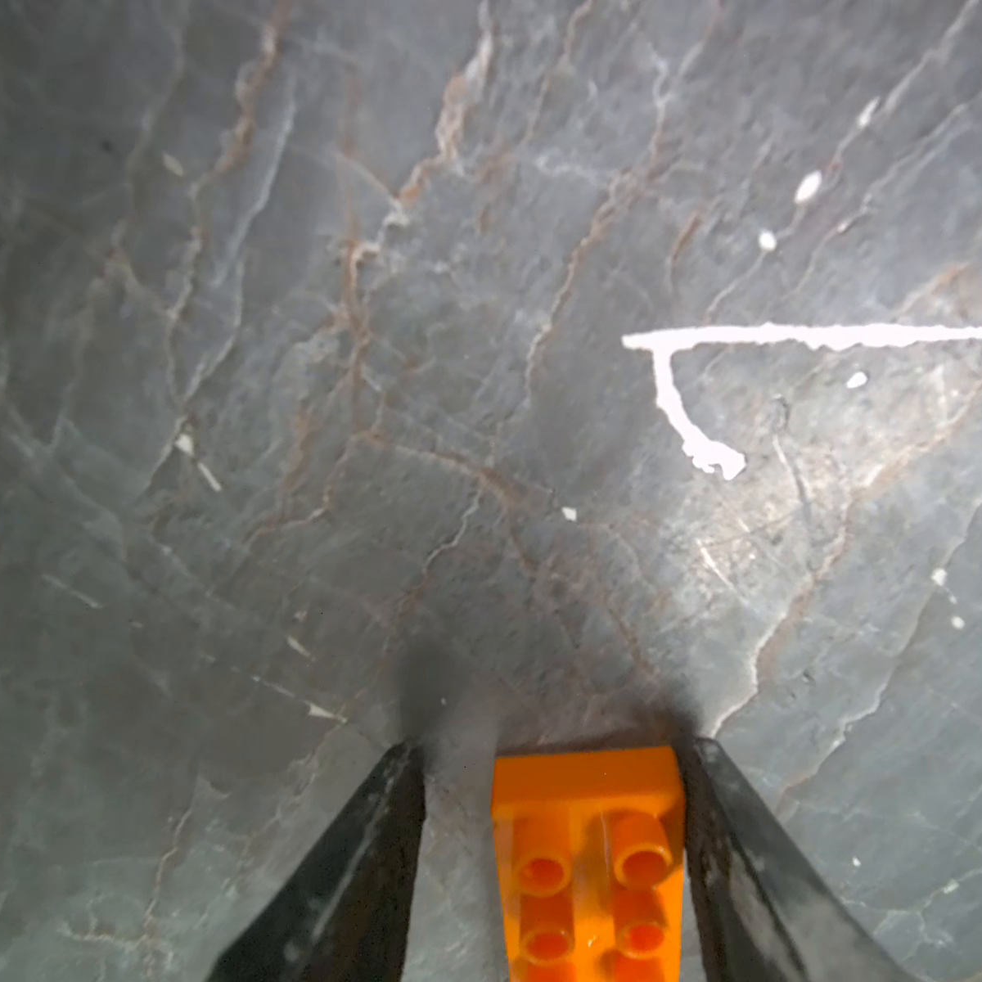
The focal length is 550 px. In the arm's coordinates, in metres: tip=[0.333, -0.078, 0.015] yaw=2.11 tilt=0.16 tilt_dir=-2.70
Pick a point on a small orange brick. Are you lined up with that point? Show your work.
Small orange brick: at (588, 858)
Going straight down, the gripper lands at: (551, 779)
Error right in the image: about 0.006 m
Error up in the image: about -0.006 m
Image right, in the arm's axes = (cos(yaw), sin(yaw)) = (cos(2.11), sin(2.11)) = (-0.513, 0.858)
Image up, in the arm's axes = (-sin(yaw), cos(yaw)) = (-0.858, -0.513)
Move = error right * image right + error up * image up = 0.006 * (-0.513, 0.858) + (-0.006) * (-0.858, -0.513) = (0.002, 0.008) m
Goal = tip + move = (0.333, -0.078) + (0.002, 0.008) = (0.335, -0.070) m
Length of the move = sqrt(0.002^2 + 0.008^2) = 0.008 m
Lined up (within 0.02 m)? 0.008 < 0.02, so yes
